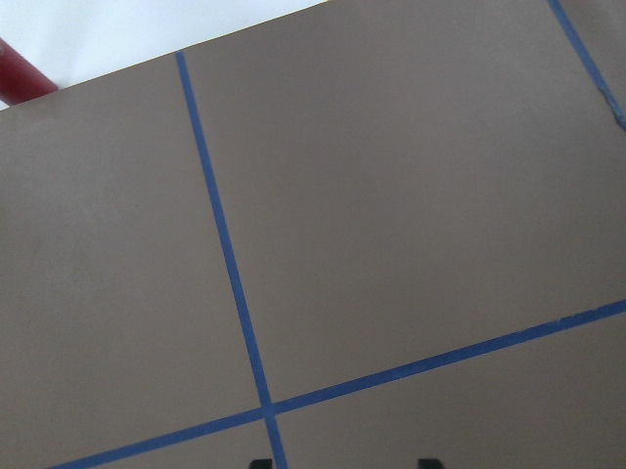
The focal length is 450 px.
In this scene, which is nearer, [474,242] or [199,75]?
[474,242]

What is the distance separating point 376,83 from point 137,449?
0.42 meters

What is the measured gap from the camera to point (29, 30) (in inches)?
23.42

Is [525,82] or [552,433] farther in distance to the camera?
[525,82]

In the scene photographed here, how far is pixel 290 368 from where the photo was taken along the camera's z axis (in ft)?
1.35

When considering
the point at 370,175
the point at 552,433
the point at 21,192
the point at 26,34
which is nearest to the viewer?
the point at 552,433

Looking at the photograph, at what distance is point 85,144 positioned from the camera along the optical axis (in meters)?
0.49

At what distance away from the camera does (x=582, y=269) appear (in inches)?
15.94

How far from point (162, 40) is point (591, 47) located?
481mm

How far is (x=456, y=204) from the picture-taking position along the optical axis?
43.2 centimetres

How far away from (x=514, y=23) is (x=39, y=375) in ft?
1.94

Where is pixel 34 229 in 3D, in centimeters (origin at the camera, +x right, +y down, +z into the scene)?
(-29.0, -0.8, 47.3)

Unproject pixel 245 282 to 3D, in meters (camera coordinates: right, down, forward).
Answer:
(-0.065, 0.044, 0.435)

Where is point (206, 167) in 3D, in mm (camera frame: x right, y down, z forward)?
(-110, -72, 469)

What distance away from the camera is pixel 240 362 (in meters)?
0.42

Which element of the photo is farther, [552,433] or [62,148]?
[62,148]

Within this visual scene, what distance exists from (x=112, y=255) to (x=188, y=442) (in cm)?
19.4

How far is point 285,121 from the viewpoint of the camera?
473 mm

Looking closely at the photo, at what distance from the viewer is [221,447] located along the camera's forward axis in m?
0.40

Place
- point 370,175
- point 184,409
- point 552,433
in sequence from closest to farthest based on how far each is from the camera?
point 552,433, point 184,409, point 370,175

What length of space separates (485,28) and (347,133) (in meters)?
0.18

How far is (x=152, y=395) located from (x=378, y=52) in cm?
41.0

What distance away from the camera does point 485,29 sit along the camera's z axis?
47.5 centimetres
